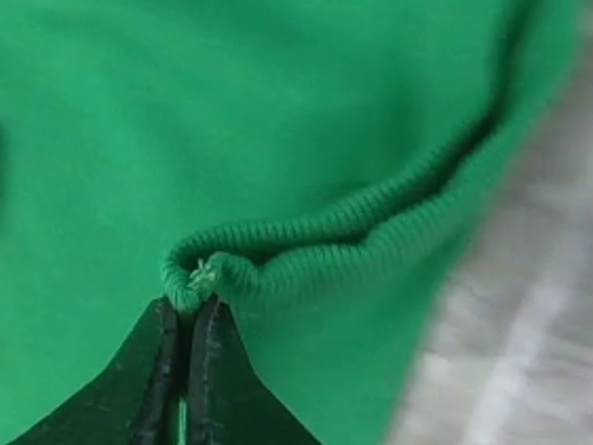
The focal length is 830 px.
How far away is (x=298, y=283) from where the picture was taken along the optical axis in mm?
151

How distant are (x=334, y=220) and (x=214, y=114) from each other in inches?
1.60

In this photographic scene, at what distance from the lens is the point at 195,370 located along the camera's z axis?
107 mm

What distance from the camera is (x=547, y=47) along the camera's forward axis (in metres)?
0.164

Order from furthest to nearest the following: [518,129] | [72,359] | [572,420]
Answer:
[72,359] > [572,420] > [518,129]

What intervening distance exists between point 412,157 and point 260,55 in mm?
39

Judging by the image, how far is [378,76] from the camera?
174 mm

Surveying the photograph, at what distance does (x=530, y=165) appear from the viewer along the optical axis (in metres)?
0.174

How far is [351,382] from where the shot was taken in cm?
19.3

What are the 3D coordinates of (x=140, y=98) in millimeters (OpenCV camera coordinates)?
(-36, -28, 187)

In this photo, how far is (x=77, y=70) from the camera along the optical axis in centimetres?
18.9

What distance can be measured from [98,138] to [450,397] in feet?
0.335

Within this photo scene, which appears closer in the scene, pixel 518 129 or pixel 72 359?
pixel 518 129

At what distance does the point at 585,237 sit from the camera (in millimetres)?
176

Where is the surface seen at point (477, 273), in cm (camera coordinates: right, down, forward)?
(3.9, 1.1, 18.4)

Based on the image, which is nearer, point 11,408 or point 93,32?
point 93,32

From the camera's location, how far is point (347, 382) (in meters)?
0.193

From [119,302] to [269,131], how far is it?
6.3cm

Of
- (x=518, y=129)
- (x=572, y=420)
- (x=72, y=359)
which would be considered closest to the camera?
(x=518, y=129)

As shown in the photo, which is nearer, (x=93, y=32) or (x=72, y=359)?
(x=93, y=32)

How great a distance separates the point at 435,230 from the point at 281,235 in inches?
1.32

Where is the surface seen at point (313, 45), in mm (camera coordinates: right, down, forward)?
(3, -37, 176)

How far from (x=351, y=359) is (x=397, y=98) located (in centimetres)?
6.0
